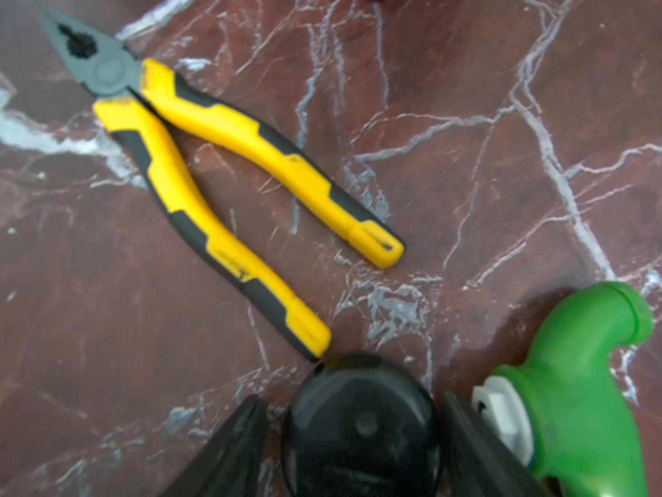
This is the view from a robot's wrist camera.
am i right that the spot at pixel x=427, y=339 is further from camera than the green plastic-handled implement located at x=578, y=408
yes
